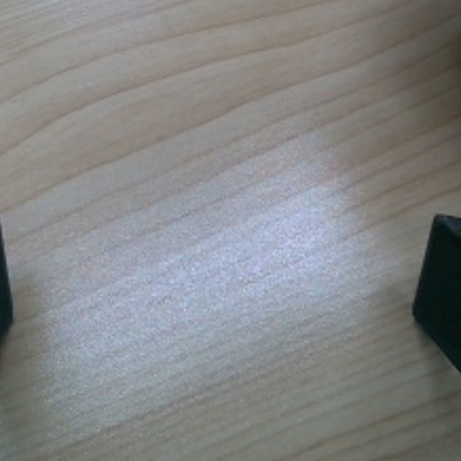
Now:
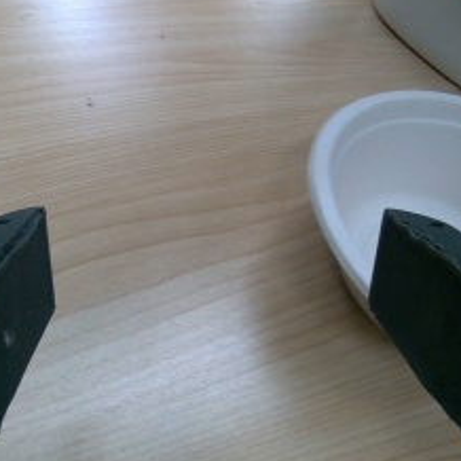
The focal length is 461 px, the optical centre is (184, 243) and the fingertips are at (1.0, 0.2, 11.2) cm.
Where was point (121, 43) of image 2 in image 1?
out of view
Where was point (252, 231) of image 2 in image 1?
[340, 37]
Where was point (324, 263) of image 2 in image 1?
out of view
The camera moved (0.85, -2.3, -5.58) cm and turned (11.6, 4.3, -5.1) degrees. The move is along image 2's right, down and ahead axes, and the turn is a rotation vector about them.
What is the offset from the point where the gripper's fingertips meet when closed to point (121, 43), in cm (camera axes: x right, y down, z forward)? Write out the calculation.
Same point in image 1: out of view, so can't triangulate
Estimated depth ~ 27.1 cm
Right of the camera = (x - centre x) * depth / focal length = (121 - 184) * 27.1 / 461 = -3.7 cm
Down from the camera = (y - centre y) * depth / focal length = (43 - 243) * 27.1 / 461 = -11.8 cm
From the fingertips = (right, down, depth) - fingertips = (-3.7, -11.8, 27.1) - (1.0, 0.2, 11.2) = (-4.7, -12.0, 15.9) cm
Between the fingers? no
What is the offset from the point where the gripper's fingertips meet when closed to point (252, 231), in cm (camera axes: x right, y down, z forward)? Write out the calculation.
Same point in image 1: (340, 37)
Lens distortion: small
Corrected for the turn = (340, 37) rotated by (-11.6, -4.3, 5.1) degrees = (306, 156)
Disparity in y = 156 - 231 = -75 px
Pixels from centre = 156 - 243 = -87 px
Depth = (focal length * move down - pixels from centre * move ahead) / disparity = (461 * (-2.3) - (-87) * (-5.58)) / (-75) = (-1060.3 - 485.46) / (-75) = -1545.76 / (-75) = 20.6 cm
Right of the camera = (x - centre x) * depth / focal length = (252 - 184) * 20.6 / 461 = 3.0 cm
Down from the camera = (y - centre y) * depth / focal length = (231 - 243) * 20.6 / 461 = -0.5 cm
From the fingertips = (right, down, depth) - fingertips = (3.0, -0.5, 20.6) - (1.0, 0.2, 11.2) = (2.0, -0.7, 9.4) cm
Between the fingers? no
